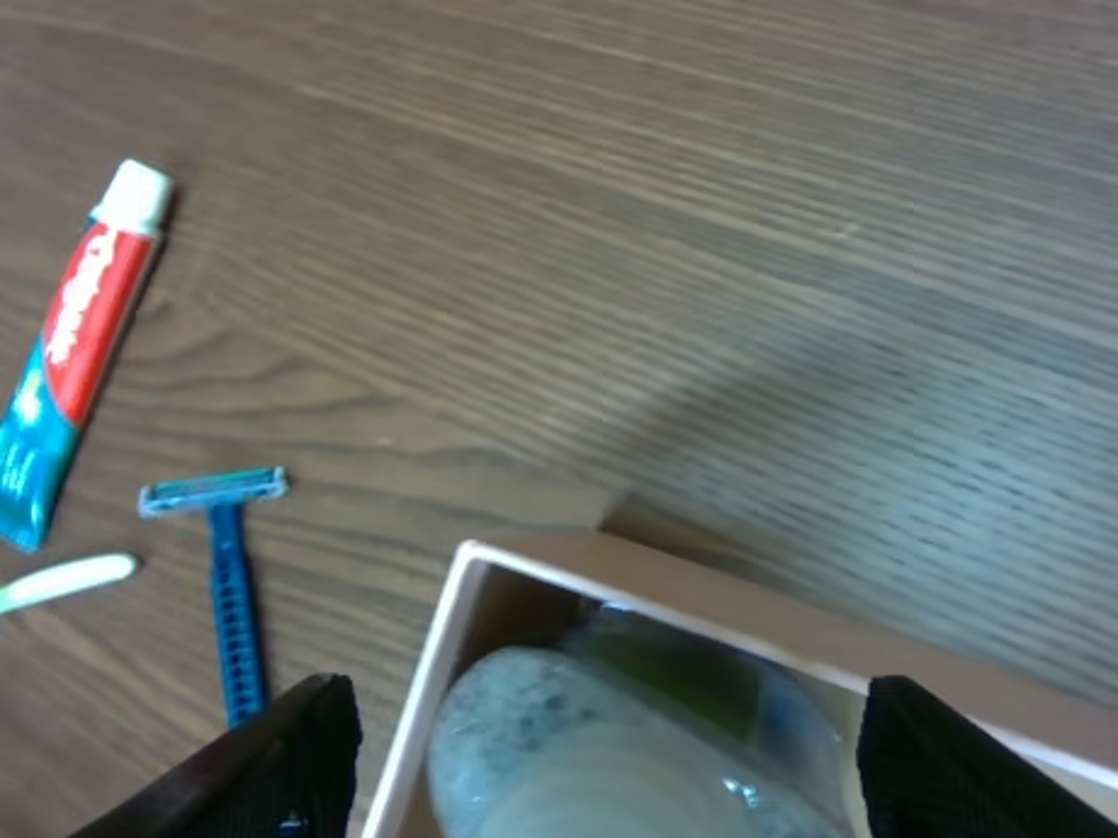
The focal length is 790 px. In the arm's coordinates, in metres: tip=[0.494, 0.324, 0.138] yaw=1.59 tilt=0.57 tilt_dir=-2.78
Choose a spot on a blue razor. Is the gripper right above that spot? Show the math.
Blue razor: at (217, 494)
Where the gripper would land: (636, 675)
Error right in the image ≈ -0.163 m
Error up in the image ≈ 0.032 m
Image right, in the arm's axes = (cos(yaw), sin(yaw)) = (cos(1.59), sin(1.59)) = (-0.019, 1.000)
Image up, in the arm's axes = (-sin(yaw), cos(yaw)) = (-1.000, -0.019)
Move = error right * image right + error up * image up = -0.163 * (-0.019, 1.000) + 0.032 * (-1.000, -0.019) = (-0.029, -0.164) m
New position = tip + move = (0.494, 0.324) + (-0.029, -0.164) = (0.465, 0.160) m
Length of the move = sqrt((-0.029)^2 + (-0.164)^2) = 0.167 m
Lined up (within 0.02 m)? 0.167 >= 0.02, so no
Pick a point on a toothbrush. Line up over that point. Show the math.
Toothbrush: at (93, 572)
Where the gripper would land: (636, 675)
Error right in the image ≈ -0.215 m
Error up in the image ≈ 0.004 m
Image right, in the arm's axes = (cos(yaw), sin(yaw)) = (cos(1.59), sin(1.59)) = (-0.019, 1.000)
Image up, in the arm's axes = (-sin(yaw), cos(yaw)) = (-1.000, -0.019)
Move = error right * image right + error up * image up = -0.215 * (-0.019, 1.000) + 0.004 * (-1.000, -0.019) = (0.000, -0.215) m
New position = tip + move = (0.494, 0.324) + (0.000, -0.215) = (0.494, 0.109) m
Length of the move = sqrt(0.000^2 + (-0.215)^2) = 0.215 m
Lined up before the move (within 0.02 m)? 0.215 >= 0.02, so no
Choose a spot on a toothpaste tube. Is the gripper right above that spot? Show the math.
Toothpaste tube: at (10, 499)
Where the gripper would land: (636, 675)
Error right in the image ≈ -0.251 m
Error up in the image ≈ 0.030 m
Image right, in the arm's axes = (cos(yaw), sin(yaw)) = (cos(1.59), sin(1.59)) = (-0.019, 1.000)
Image up, in the arm's axes = (-sin(yaw), cos(yaw)) = (-1.000, -0.019)
Move = error right * image right + error up * image up = -0.251 * (-0.019, 1.000) + 0.030 * (-1.000, -0.019) = (-0.025, -0.252) m
New position = tip + move = (0.494, 0.324) + (-0.025, -0.252) = (0.469, 0.072) m
Length of the move = sqrt((-0.025)^2 + (-0.252)^2) = 0.253 m
Lined up (within 0.02 m)? 0.253 >= 0.02, so no
